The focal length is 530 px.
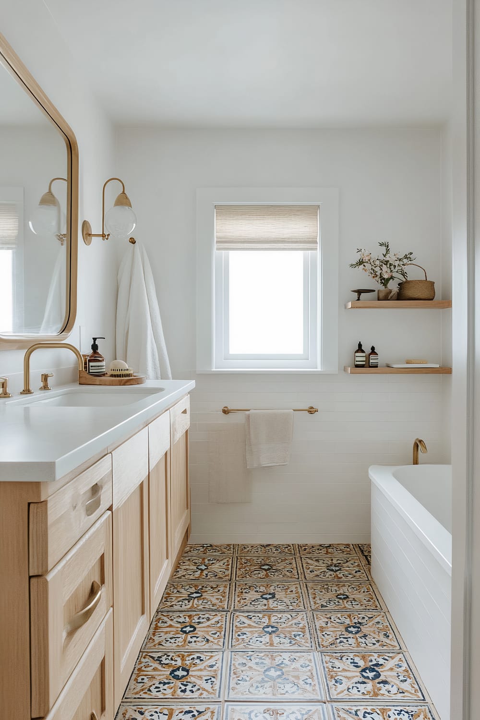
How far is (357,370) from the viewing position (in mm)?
3037

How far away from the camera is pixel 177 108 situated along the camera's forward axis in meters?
2.89

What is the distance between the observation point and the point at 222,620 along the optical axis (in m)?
2.29

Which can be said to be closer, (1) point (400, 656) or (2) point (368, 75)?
(1) point (400, 656)

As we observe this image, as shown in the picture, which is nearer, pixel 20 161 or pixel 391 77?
pixel 20 161

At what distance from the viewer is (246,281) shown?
3254 mm

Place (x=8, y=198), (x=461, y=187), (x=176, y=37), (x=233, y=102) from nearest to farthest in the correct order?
(x=461, y=187) < (x=8, y=198) < (x=176, y=37) < (x=233, y=102)

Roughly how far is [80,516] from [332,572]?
203cm

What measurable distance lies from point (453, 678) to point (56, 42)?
254cm

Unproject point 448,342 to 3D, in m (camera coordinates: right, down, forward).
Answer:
(1.21, -0.10, 3.07)

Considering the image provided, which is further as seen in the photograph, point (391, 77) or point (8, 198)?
point (391, 77)

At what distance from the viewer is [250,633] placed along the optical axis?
2180 mm

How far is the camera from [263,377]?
10.4 ft

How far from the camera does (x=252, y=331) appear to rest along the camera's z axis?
3.26 metres

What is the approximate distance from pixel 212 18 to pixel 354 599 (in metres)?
2.61

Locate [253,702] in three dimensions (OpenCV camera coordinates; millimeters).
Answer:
(44, 1139, 1756)

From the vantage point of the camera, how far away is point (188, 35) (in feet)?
7.34

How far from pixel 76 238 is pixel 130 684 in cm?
182

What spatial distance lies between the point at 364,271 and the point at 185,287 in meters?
1.08

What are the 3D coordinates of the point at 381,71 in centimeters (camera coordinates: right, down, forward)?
(68, -138, 252)

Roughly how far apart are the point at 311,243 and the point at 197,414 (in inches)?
48.6

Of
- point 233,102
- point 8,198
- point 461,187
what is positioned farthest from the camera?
point 233,102

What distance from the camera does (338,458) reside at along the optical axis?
3.17 metres
